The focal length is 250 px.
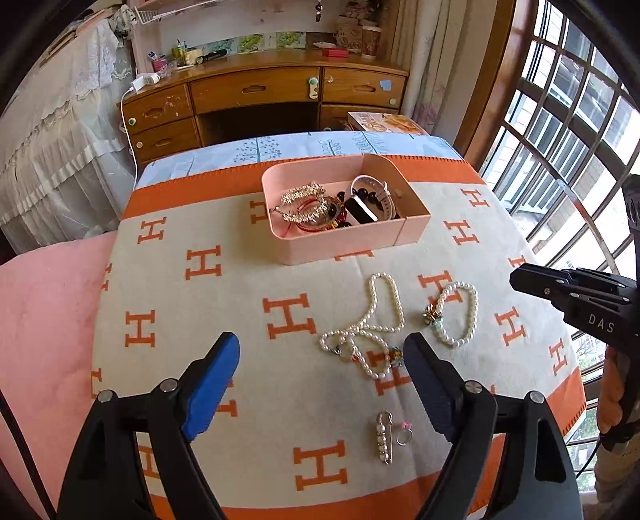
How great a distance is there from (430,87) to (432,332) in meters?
0.98

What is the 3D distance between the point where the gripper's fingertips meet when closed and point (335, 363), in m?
0.10

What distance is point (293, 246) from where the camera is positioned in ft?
0.79

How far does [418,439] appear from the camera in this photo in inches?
6.95

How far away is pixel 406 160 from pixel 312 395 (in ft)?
1.32

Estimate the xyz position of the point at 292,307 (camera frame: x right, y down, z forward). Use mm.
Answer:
(-27, 36, 244)

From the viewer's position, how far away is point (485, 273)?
27.5cm

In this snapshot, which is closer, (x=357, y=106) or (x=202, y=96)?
(x=202, y=96)

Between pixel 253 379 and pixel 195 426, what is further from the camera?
pixel 253 379

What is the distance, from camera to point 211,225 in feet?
0.98

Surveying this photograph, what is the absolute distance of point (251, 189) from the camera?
33.4cm

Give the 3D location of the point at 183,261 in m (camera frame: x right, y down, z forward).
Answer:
(-0.164, -0.013, 0.267)

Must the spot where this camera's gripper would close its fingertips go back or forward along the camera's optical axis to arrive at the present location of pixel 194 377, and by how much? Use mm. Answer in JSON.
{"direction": "back", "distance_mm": 55}

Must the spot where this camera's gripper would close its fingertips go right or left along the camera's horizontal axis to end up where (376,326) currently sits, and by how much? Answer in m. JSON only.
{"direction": "right", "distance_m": 0.057}

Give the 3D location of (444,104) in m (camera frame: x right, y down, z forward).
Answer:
(0.511, -0.681, 0.733)

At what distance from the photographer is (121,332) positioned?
21.3 cm

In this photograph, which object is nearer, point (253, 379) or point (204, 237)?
point (253, 379)

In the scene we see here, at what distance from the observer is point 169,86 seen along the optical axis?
593 mm

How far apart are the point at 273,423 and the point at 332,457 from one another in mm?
61

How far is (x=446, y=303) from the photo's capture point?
0.25 meters

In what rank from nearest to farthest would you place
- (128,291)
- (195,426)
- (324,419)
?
(195,426)
(324,419)
(128,291)

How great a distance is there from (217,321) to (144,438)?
0.515ft

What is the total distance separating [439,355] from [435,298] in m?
0.07

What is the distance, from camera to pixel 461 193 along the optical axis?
35.9cm

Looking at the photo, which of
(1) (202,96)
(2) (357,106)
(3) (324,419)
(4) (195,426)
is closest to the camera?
(4) (195,426)

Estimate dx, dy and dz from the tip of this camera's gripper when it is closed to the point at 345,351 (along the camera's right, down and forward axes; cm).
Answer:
(2.5, 4.0, 9.2)

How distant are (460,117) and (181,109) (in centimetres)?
107.2
